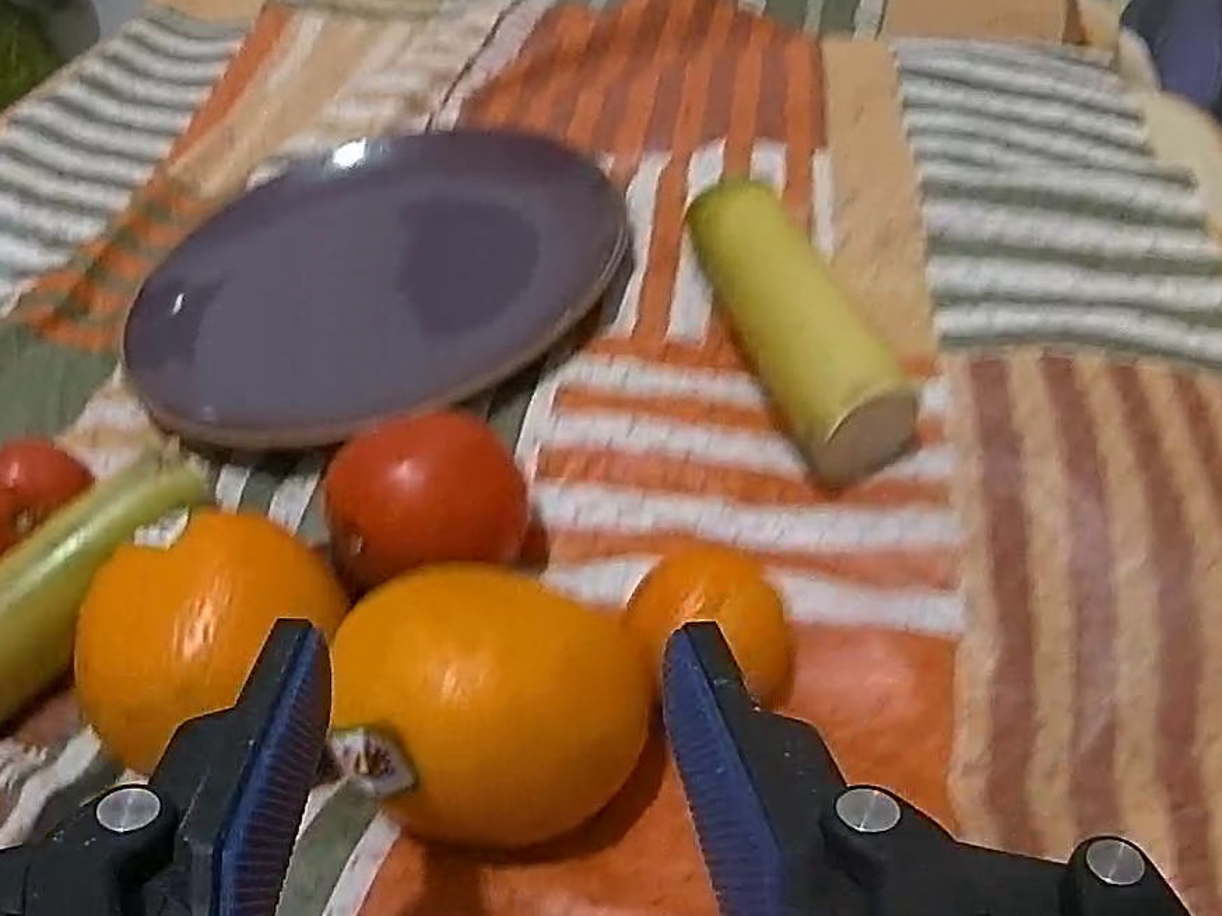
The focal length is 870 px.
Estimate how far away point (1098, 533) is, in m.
0.18
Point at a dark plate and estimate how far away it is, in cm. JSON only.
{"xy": [393, 276], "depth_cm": 31.8}
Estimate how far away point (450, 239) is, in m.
0.33
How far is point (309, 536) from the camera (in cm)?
24.0
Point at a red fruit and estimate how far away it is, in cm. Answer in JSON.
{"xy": [417, 490], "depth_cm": 19.7}
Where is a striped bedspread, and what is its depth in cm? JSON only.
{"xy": [1155, 585], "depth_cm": 16.7}
